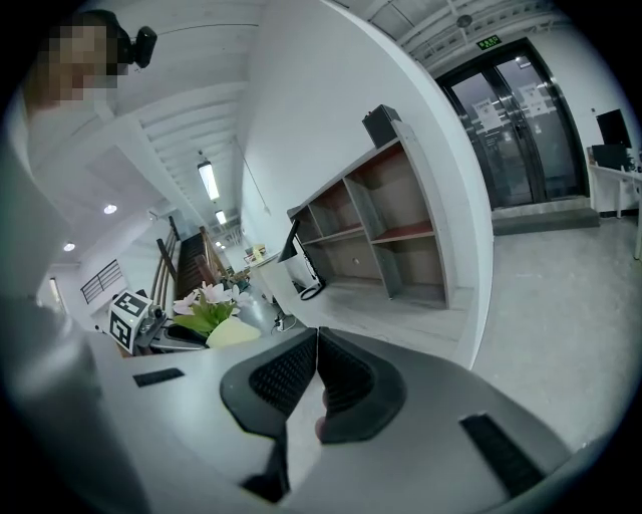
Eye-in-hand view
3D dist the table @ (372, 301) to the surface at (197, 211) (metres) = 4.35
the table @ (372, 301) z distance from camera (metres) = 0.67
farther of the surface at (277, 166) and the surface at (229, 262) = surface at (229, 262)
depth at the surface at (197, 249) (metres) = 3.28
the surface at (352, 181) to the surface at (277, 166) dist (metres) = 0.97
